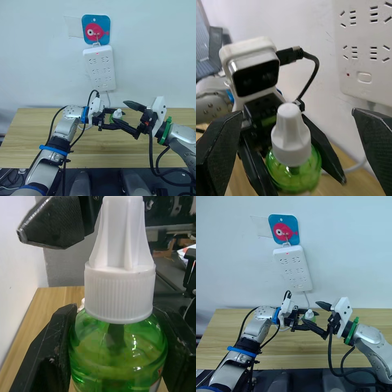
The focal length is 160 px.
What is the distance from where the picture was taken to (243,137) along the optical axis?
143 mm

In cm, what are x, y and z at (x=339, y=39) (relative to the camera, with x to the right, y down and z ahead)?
(6.3, -8.0, 22.1)

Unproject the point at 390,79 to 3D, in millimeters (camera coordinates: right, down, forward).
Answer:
(113, -22, 192)

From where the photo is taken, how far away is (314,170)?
12.1 cm

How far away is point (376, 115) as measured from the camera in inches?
3.34

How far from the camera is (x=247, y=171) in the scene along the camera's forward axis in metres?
0.120

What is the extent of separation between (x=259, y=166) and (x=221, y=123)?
0.060 meters

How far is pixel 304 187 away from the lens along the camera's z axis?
11.8cm

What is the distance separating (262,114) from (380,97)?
0.497 feet

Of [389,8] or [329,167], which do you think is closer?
[329,167]

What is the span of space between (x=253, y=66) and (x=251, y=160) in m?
0.076

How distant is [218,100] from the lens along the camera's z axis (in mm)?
213

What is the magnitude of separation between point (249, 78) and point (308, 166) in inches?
3.44

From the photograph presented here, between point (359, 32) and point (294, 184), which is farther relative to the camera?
point (359, 32)

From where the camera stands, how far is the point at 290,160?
4.09 inches

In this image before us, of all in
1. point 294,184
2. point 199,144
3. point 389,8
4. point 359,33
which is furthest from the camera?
point 359,33

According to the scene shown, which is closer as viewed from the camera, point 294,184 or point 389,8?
point 294,184

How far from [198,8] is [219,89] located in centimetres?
118.3

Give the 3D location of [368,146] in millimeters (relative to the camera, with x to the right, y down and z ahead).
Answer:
(40, 26, 88)

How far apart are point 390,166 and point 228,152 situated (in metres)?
0.074

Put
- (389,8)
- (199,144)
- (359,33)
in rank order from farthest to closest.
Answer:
(359,33)
(389,8)
(199,144)

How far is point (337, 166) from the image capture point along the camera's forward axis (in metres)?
0.124

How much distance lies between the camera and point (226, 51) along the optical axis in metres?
0.129
